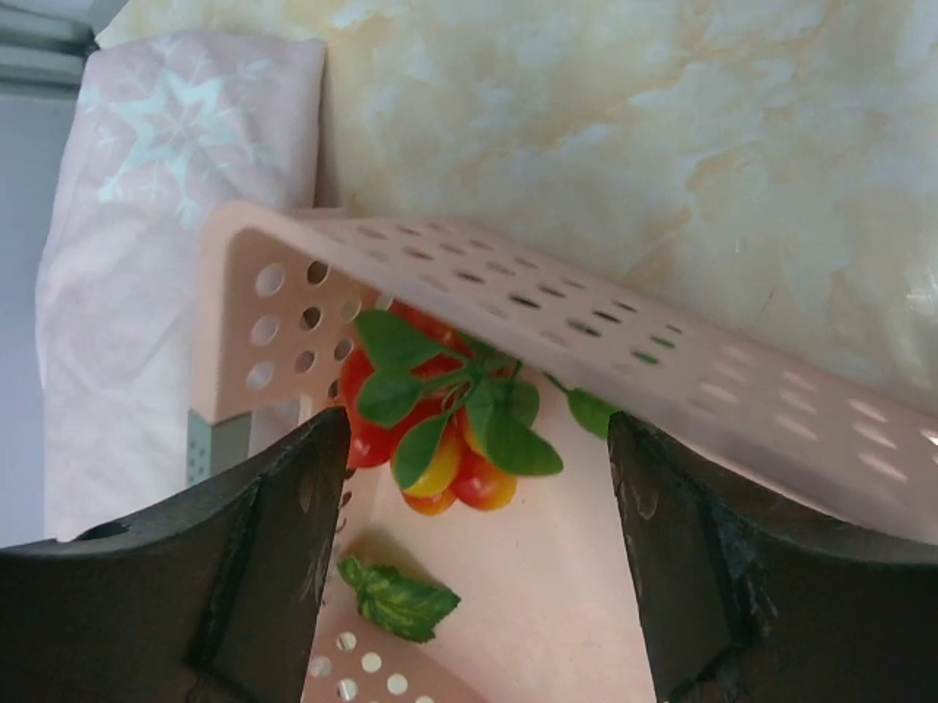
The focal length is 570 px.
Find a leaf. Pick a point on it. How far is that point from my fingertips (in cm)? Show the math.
Where the fingertips would meet: at (480, 426), depth ≈ 14.9 cm
Leaf: at (405, 607), depth ≈ 24.1 cm
Forward = object depth - fingertip depth = 24.1 - 14.9 = 9.2 cm
Right of the fingertips ≈ -3.1 cm
Down from the fingertips ≈ 8.9 cm
Distance = √(forward² + right² + down²) = √(9.2² + (-3.1)² + 8.9²) = 13.2 cm
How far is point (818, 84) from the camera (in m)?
0.129
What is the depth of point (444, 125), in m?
0.183
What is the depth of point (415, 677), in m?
0.248
